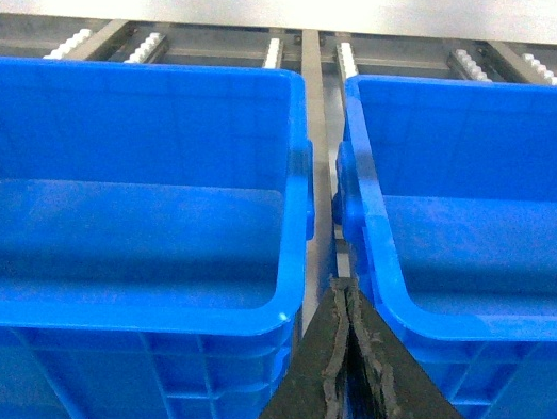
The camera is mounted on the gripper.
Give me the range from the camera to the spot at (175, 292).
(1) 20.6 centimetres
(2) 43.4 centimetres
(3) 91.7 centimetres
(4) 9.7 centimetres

2

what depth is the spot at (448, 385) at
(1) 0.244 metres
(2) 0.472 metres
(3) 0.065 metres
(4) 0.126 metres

1

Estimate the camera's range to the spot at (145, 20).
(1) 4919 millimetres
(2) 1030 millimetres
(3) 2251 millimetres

2

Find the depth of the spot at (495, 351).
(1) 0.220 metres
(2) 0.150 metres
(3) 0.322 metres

1

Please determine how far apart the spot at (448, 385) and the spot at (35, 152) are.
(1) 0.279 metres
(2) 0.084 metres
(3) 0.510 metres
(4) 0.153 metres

3

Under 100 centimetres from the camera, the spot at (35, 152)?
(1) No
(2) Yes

2

